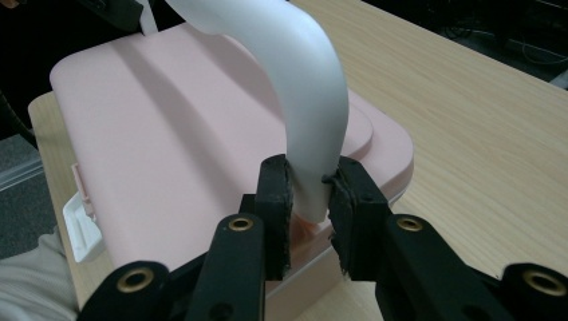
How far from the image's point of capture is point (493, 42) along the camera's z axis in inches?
61.09

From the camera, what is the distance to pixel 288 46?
0.075m

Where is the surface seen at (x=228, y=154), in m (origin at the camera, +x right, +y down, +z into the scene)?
(-0.028, -0.003, 0.149)

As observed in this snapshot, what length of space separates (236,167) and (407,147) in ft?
0.296

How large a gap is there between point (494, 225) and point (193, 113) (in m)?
0.288

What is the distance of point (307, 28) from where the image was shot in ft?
0.243

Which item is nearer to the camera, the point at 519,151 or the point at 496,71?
the point at 519,151

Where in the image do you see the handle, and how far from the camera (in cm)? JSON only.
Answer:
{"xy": [302, 74], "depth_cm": 7.5}

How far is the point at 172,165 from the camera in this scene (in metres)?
0.148

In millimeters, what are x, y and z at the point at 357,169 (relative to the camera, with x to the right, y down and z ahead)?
(23, 3, 92)

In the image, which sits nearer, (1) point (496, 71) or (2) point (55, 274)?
(2) point (55, 274)

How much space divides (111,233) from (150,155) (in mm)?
45

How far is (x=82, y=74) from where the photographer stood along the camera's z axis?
20.5 cm

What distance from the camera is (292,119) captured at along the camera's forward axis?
83 mm

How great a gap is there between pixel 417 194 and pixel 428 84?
0.190m

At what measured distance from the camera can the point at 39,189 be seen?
3.627ft

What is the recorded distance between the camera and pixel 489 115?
36.4cm

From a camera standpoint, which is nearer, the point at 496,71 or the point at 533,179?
the point at 533,179
